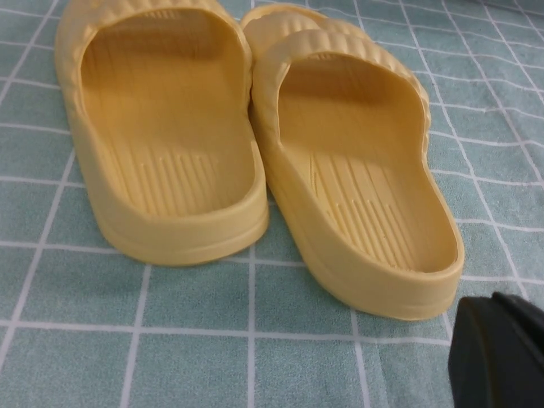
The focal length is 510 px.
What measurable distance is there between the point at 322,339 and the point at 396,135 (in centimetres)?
13.5

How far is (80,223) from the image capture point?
239mm

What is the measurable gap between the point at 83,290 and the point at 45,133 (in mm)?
103

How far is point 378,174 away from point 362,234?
49 millimetres

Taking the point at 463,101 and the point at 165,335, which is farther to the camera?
the point at 463,101

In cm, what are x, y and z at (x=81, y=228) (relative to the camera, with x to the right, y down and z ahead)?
(-8.7, 1.1, 23.7)

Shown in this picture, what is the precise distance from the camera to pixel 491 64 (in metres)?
0.43

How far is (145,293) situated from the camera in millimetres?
219

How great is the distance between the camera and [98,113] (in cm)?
26.9

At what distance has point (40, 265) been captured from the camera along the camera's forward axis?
220 millimetres

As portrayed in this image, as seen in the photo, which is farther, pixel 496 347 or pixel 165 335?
pixel 165 335

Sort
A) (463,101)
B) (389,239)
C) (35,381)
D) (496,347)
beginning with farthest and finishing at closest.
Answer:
1. (463,101)
2. (389,239)
3. (35,381)
4. (496,347)

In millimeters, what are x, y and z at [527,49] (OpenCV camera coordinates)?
(234, -142, 465)

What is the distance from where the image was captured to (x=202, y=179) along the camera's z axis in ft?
0.81

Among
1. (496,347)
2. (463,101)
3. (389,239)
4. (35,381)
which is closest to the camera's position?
(496,347)

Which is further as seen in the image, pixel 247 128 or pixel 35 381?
pixel 247 128

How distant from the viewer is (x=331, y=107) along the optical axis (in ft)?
1.03

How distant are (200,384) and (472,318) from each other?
0.12 meters

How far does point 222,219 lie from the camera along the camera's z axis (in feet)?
0.72

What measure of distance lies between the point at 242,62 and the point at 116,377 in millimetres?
170

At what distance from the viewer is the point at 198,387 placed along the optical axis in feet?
0.64

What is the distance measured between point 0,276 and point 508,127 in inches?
12.97

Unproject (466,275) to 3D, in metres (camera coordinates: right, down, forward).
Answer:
(0.100, 0.037, 0.260)
